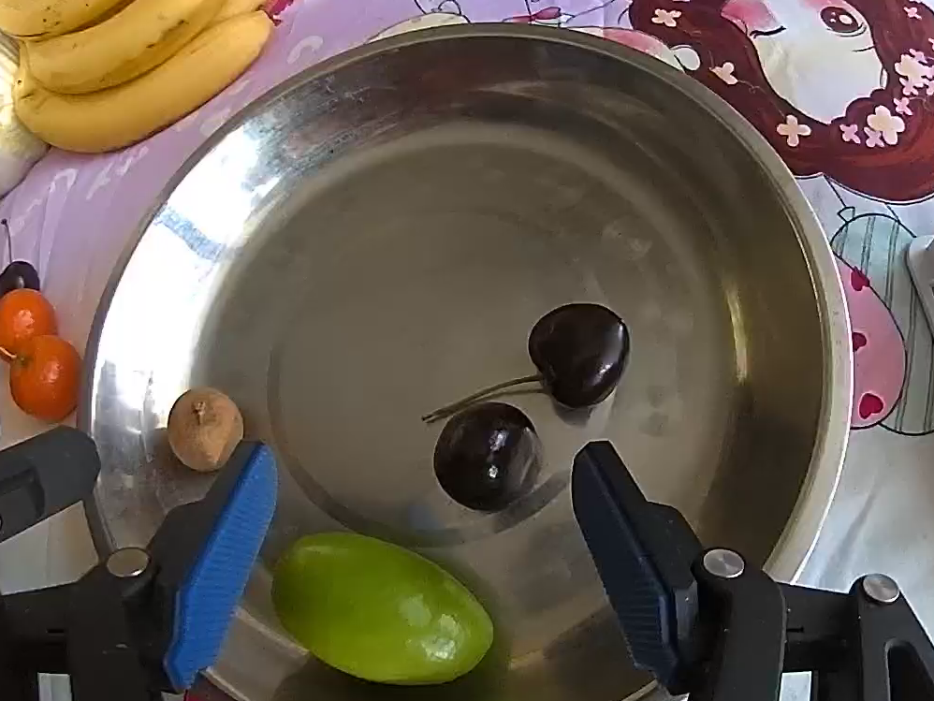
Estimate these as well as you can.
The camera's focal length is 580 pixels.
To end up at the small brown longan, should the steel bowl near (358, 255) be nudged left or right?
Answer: left
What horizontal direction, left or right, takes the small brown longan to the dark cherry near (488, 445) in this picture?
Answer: right
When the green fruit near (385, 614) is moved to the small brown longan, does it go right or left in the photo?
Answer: left
